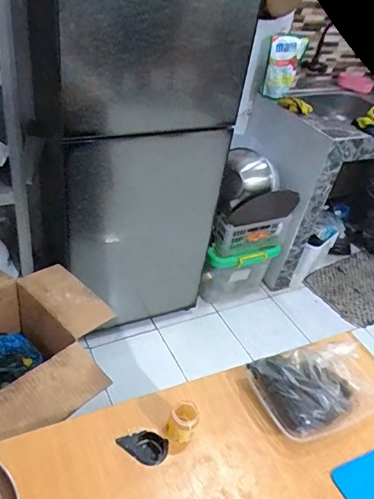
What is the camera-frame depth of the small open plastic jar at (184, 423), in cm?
66.4
